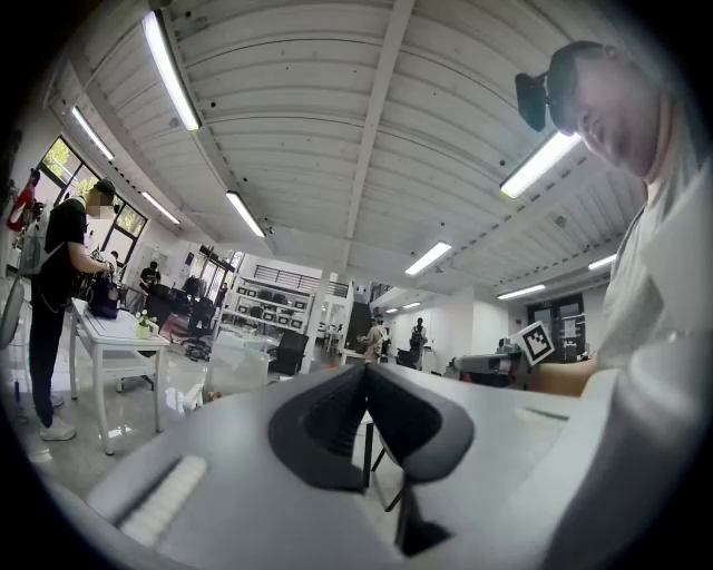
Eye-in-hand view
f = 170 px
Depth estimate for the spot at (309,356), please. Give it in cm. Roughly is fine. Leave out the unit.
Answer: 367
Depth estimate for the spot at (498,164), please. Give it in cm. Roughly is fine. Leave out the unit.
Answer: 115
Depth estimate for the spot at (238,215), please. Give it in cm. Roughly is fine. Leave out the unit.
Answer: 283
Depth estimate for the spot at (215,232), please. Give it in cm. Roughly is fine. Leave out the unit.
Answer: 366
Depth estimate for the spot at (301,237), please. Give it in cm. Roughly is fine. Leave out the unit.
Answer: 345
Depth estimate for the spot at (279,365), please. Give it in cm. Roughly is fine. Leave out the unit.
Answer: 230
